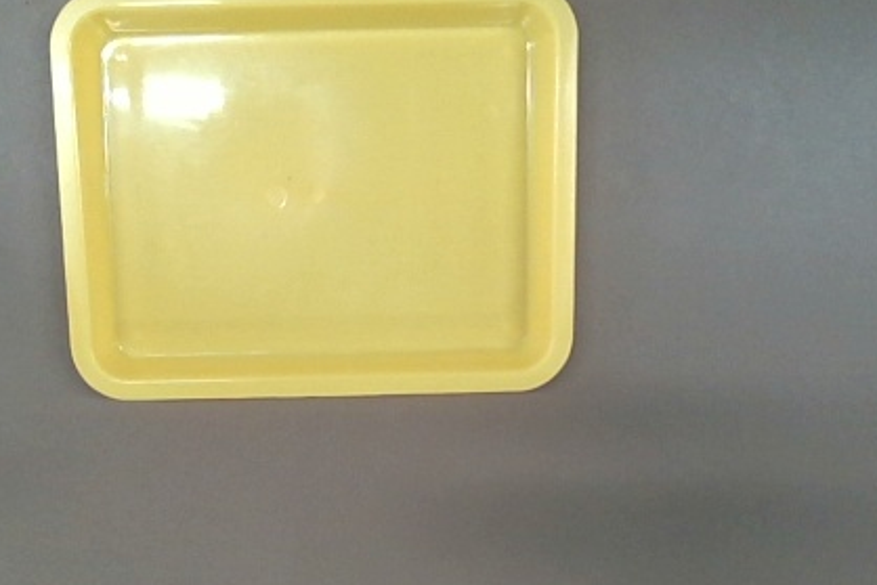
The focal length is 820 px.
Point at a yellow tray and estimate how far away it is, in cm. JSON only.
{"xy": [315, 365], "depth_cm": 56.3}
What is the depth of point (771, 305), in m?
0.564
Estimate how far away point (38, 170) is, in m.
0.553
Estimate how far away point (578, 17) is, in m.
0.537
